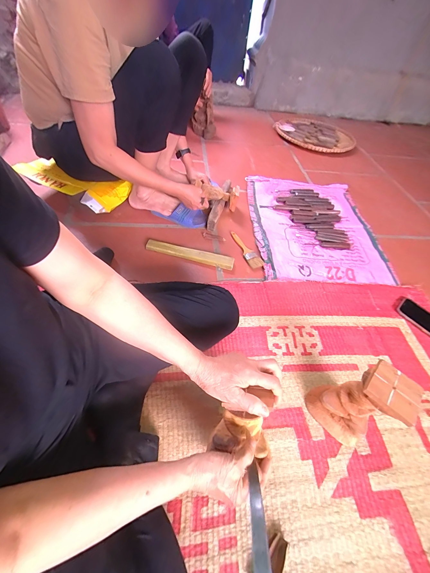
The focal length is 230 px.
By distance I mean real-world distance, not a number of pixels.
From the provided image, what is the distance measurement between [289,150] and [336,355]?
1138 mm

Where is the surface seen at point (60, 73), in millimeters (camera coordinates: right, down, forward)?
(-340, -469, 510)

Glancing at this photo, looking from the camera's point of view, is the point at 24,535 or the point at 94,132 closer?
the point at 24,535

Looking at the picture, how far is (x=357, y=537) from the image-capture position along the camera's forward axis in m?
0.394

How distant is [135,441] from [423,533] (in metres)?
0.528

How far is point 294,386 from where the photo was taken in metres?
0.538

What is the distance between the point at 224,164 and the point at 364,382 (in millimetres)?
1159

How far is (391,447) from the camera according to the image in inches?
18.89

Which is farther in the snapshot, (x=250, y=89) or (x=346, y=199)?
(x=250, y=89)

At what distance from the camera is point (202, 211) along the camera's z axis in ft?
2.798

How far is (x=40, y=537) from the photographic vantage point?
23.6cm

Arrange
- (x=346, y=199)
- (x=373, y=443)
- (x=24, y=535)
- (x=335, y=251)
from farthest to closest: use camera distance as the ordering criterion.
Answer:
(x=346, y=199) > (x=335, y=251) > (x=373, y=443) > (x=24, y=535)

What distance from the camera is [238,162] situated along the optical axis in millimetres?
1187

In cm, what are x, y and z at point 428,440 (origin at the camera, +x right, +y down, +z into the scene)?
(45.5, 32.8, 49.2)

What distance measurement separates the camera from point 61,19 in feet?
1.474

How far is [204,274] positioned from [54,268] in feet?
1.555

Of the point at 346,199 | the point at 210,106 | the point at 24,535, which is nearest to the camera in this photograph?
the point at 24,535

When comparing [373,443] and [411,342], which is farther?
[411,342]

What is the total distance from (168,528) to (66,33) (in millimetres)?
893

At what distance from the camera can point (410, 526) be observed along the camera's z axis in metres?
0.408

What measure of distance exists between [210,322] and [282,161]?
1122 mm

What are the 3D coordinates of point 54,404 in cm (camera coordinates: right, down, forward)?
(-21.1, 15.6, 30.4)

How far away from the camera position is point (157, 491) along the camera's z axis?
1.008 feet
